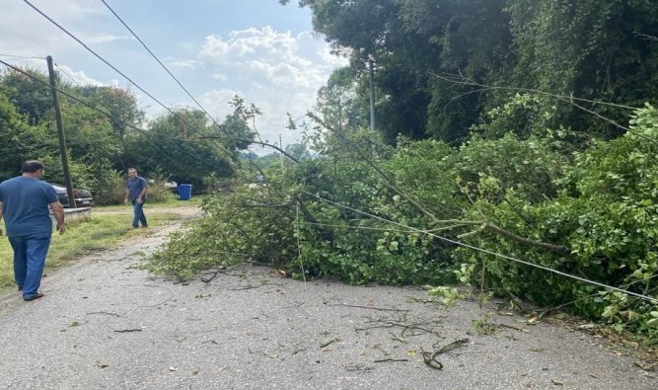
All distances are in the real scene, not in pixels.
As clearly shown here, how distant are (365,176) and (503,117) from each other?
256 inches

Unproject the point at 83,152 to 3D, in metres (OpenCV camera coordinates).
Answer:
(-13.79, -2.38, 27.62)

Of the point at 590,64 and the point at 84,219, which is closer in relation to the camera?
the point at 590,64

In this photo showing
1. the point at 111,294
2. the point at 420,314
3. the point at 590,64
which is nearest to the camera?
the point at 420,314

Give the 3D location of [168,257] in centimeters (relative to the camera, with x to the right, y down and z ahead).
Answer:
(-223, 86, 684)

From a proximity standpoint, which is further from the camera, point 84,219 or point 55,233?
point 84,219

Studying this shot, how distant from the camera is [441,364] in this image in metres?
3.33

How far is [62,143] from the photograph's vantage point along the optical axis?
17.4 m

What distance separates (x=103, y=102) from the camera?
3770 centimetres

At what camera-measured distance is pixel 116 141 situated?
102 ft

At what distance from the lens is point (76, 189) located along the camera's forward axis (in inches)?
880

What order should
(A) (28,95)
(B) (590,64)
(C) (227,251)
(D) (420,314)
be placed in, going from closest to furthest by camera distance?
(D) (420,314)
(C) (227,251)
(B) (590,64)
(A) (28,95)

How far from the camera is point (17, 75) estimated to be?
32220mm

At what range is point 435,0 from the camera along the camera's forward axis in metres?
14.9

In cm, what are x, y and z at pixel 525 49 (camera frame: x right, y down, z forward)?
(472, -348, 1187)

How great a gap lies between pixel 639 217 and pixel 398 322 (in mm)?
2044

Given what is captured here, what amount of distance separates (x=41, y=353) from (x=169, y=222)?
1024cm

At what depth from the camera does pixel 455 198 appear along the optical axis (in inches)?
225

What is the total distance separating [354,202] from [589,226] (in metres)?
2.97

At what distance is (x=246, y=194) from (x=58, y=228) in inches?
92.3

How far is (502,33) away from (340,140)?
9.70 m

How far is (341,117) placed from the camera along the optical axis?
8.33m

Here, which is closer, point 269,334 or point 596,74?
point 269,334
